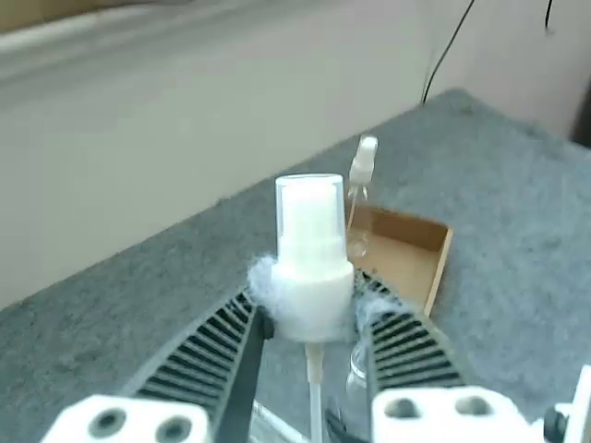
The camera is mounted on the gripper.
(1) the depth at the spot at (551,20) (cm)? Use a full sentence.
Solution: The estimated depth of the spot at (551,20) from the camera is 87.3 cm.
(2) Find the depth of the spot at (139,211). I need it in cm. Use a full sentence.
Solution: The range from the camera to the spot at (139,211) is 51.5 cm.
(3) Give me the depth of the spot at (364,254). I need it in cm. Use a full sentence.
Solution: Seen from the camera, the spot at (364,254) lies at a depth of 49.6 cm.
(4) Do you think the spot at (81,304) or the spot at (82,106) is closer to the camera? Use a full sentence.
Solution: Between the spot at (82,106) and the spot at (81,304), the nearer to the camera turns out to be the spot at (82,106).
